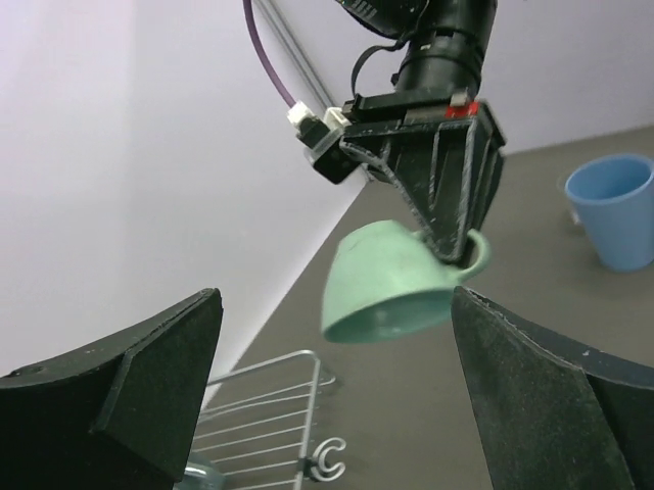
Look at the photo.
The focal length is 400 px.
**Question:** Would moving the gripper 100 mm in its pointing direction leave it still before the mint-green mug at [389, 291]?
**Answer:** no

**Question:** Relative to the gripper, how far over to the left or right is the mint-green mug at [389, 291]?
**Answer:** Close to 3.0 cm to the right.

